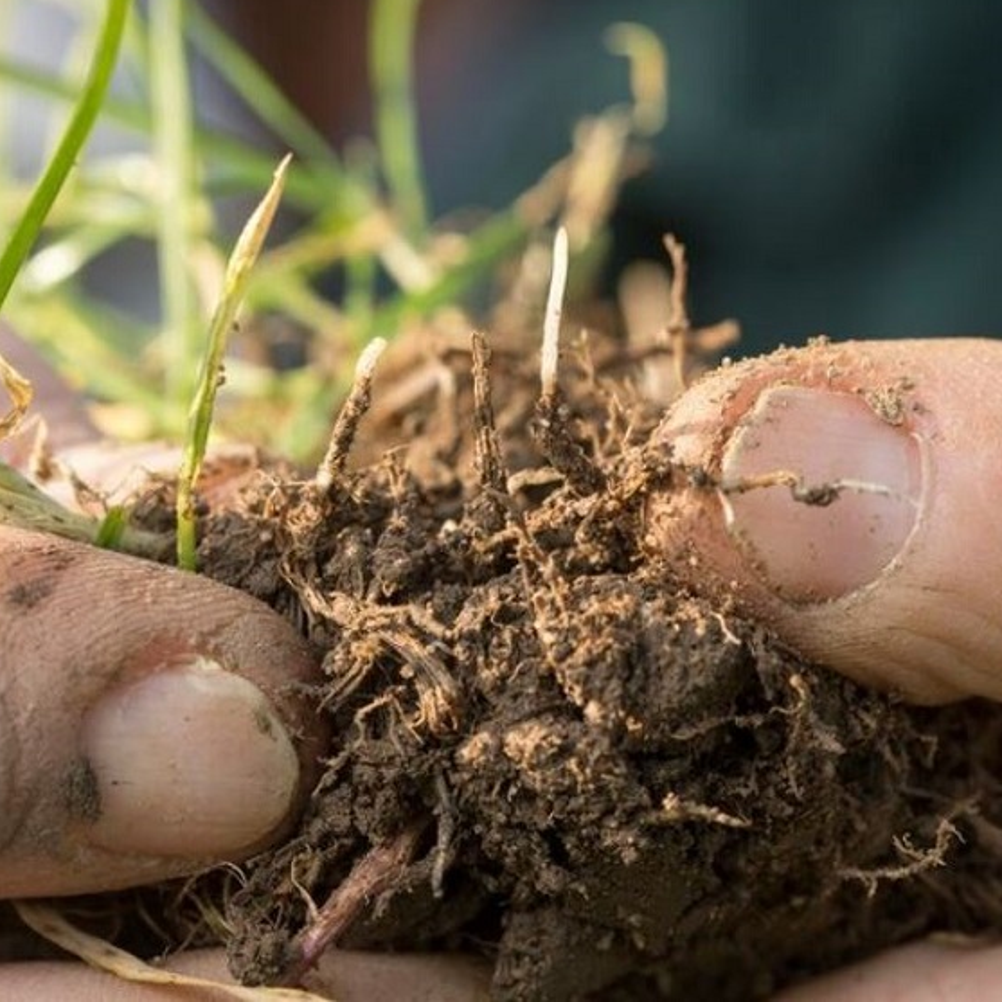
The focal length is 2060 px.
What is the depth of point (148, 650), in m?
0.115
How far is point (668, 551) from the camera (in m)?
0.118
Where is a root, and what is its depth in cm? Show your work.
Position in the image: (351, 900)
Opposite edges: (285, 979), (420, 824)
Span in the image = sqrt((420 - 285)^2 + (979 - 824)^2) = 206 px
Real span ≈ 1.1 cm
Depth = focal length * real span / span in the image = 2060 * 1.1 / 206 = 11.0 cm
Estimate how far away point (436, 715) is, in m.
0.114
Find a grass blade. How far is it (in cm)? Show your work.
Position in the image: (218, 367)
Opposite edges: (175, 558), (283, 159)
Span in the image = sqrt((283 - 175)^2 + (558 - 159)^2) = 413 px
Real span ≈ 2.4 cm
Depth = focal length * real span / span in the image = 2060 * 2.4 / 413 = 12.0 cm
